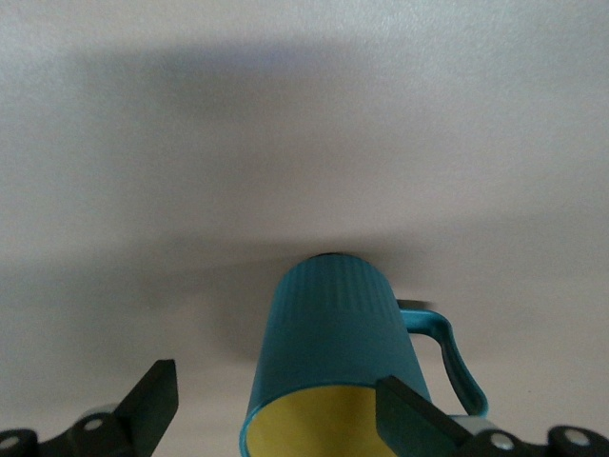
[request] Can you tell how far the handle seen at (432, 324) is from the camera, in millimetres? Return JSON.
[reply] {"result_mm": 222}
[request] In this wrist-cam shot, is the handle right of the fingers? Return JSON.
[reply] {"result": true}
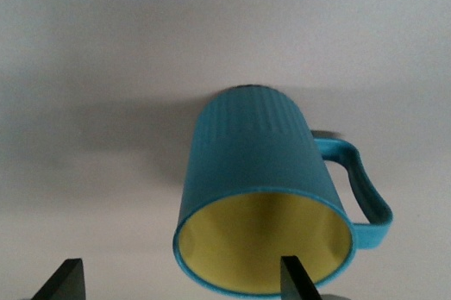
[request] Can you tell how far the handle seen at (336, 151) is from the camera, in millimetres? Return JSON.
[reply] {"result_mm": 222}
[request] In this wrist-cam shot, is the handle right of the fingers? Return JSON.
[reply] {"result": true}
